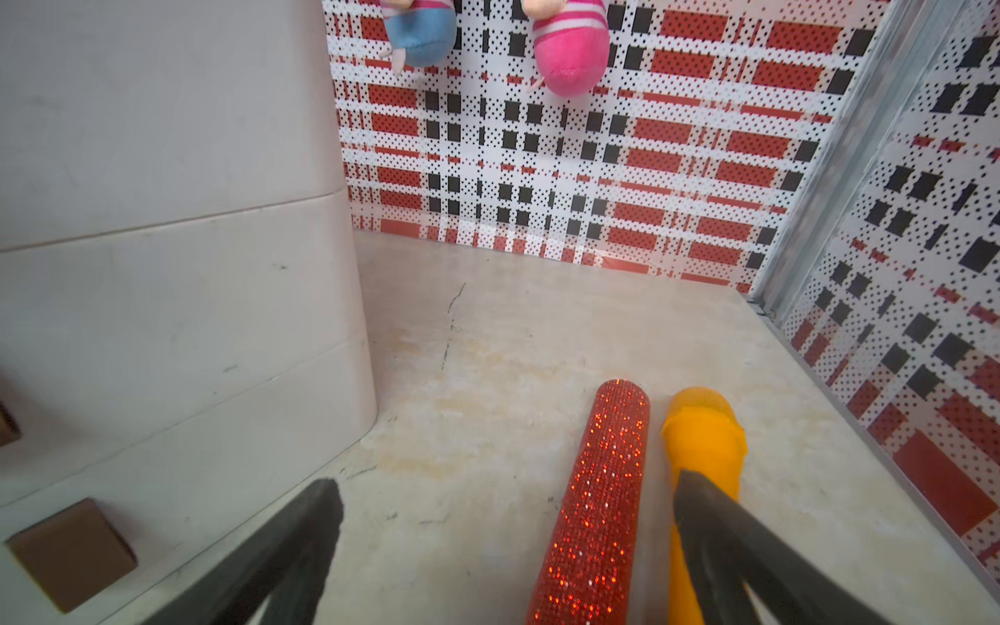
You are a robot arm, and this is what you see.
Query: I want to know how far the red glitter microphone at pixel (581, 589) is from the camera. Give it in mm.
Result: 151 millimetres
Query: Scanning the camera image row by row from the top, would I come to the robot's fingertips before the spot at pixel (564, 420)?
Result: no
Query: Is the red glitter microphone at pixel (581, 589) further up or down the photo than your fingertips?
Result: down
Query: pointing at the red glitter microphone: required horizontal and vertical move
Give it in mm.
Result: right by 33 millimetres, then down by 81 millimetres
